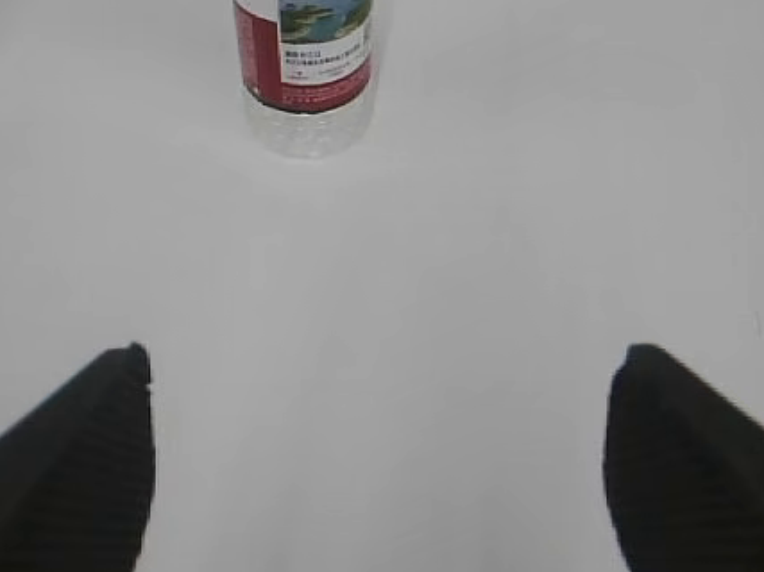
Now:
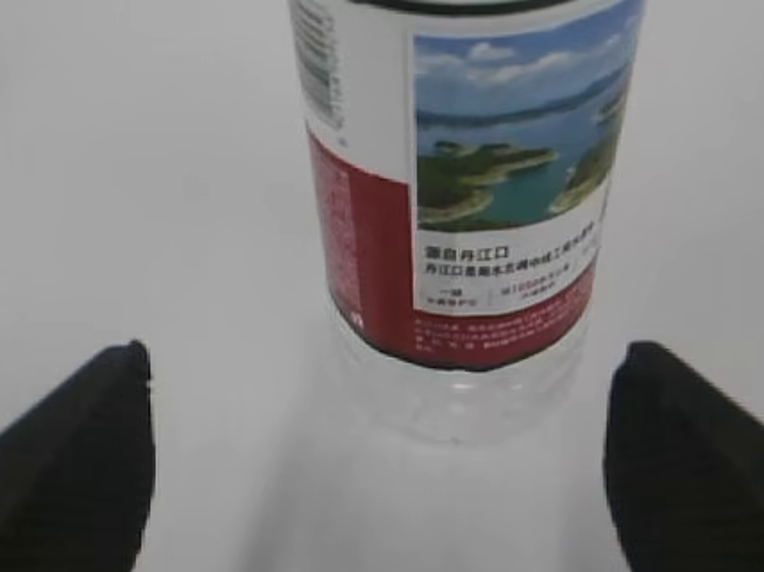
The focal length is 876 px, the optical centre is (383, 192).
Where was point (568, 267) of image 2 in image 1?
[348, 63]
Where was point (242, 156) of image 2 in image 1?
[189, 13]
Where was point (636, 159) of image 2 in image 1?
[417, 21]
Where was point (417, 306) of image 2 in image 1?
[283, 80]
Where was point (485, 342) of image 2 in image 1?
[314, 98]
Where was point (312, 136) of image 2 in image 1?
[234, 0]
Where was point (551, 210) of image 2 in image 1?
[337, 35]
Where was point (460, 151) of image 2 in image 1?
[296, 8]
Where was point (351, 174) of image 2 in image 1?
[252, 18]
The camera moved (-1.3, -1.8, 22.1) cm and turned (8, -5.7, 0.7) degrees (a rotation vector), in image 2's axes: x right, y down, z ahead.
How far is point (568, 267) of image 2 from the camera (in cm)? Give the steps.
In image 1: (348, 63)
Lens distortion: small
Corrected for the turn = (348, 63) rotated by (-8, 5.7, -0.7) degrees = (434, 186)
Shift in x = 434 - 568 = -134 px
Pixels from centre = 434 - 383 = 51 px
Depth = (focal length · move right - pixels from centre · move ahead) / shift = (876 · (-1.3) - 51 · 22.1) / (-134) = (-1138.8 - 1127.1) / (-134) = -2265.9 / (-134) = 16.9 cm
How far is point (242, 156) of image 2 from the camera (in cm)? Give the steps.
In image 1: (189, 13)
Lens distortion: small
Corrected for the turn = (189, 13) rotated by (-8, 5.7, -0.7) degrees = (280, 141)
Shift in x = 280 - 242 = 38 px
Pixels from centre = 280 - 383 = -103 px
Depth = (focal length · move right - pixels from centre · move ahead) / shift = (876 · (-1.3) - (-103) · 22.1) / 38 = (-1138.8 - (-2276.3)) / 38 = 1137.5 / 38 = 29.9 cm
